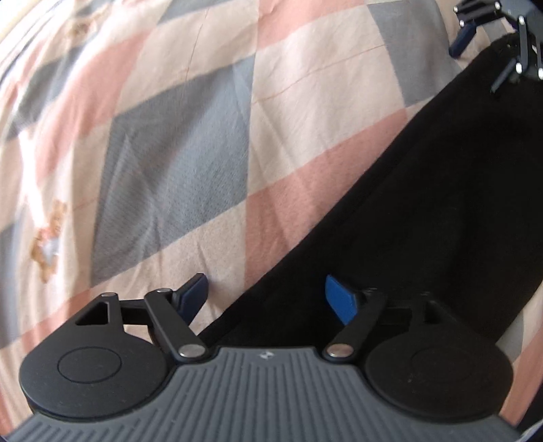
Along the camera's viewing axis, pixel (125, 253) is 156 millimetres out.
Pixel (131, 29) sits 218 millimetres from the camera.
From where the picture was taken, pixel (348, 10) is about 196 millimetres away.
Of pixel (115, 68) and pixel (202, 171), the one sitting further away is pixel (115, 68).
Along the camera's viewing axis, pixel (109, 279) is 150 millimetres out.
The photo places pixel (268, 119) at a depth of 172 millimetres.
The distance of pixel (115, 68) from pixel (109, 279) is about 208 millimetres.
